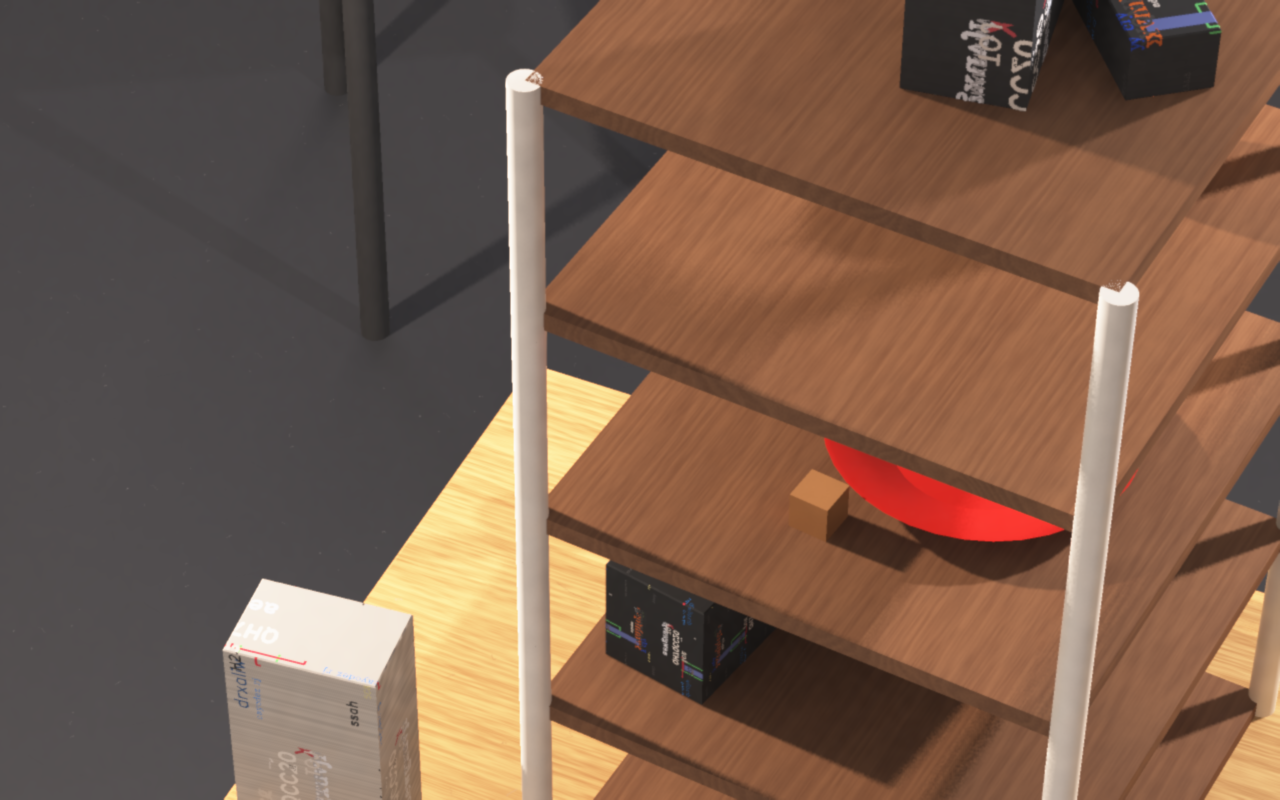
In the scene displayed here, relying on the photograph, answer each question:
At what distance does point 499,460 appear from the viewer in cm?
255.1

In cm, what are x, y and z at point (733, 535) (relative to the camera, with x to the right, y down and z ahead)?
(5.0, 7.2, 206.9)

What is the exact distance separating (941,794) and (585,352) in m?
1.610

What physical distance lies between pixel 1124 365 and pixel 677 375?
262 millimetres

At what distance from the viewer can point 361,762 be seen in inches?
87.30

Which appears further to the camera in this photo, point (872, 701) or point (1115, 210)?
point (872, 701)

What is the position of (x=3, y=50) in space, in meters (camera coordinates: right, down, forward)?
(-0.660, -0.363, 4.042)

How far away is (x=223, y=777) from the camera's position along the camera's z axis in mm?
3306

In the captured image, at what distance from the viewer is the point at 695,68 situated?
6.200 feet

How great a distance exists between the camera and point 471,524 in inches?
98.70

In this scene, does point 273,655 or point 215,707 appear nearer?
point 273,655

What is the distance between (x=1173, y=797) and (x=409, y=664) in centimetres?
46.8

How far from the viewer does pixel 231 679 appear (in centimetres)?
220.5

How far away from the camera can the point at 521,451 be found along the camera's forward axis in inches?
80.29

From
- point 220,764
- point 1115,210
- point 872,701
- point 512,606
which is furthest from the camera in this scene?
point 220,764

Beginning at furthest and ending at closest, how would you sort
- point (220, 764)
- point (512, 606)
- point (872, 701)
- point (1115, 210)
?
point (220, 764) > point (512, 606) > point (872, 701) > point (1115, 210)

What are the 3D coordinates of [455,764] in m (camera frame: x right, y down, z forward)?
(-0.112, 0.220, 2.355)

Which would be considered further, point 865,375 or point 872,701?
point 872,701

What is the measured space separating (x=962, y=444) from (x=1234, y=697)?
21.34 inches

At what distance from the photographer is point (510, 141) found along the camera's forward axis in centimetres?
190.1

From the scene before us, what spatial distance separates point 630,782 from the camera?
233.0 centimetres

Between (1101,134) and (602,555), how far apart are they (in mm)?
385

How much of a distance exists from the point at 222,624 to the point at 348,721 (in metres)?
1.258
